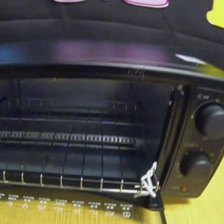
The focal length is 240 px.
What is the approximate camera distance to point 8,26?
2.117 feet

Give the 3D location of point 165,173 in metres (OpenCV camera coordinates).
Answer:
(0.064, 0.076, 0.265)

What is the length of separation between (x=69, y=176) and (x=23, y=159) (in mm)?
95

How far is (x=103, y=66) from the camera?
212 mm

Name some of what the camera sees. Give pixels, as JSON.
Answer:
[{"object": "toaster oven", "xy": [83, 116]}]

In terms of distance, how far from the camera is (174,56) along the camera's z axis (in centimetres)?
31.3

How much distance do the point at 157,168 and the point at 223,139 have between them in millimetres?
87

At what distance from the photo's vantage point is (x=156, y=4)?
0.699 metres

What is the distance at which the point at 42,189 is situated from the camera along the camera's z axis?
0.292 m

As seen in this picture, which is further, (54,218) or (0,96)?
(0,96)

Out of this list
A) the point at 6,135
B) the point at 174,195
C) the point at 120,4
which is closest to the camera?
the point at 174,195

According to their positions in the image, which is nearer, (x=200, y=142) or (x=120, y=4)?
(x=200, y=142)

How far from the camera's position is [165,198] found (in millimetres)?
306

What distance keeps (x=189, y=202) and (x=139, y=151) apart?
0.361 ft

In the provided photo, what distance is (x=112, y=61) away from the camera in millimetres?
221

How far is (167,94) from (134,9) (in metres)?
0.574

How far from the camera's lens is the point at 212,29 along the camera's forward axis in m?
0.761

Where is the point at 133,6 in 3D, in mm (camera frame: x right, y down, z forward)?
(87, -386, 694)
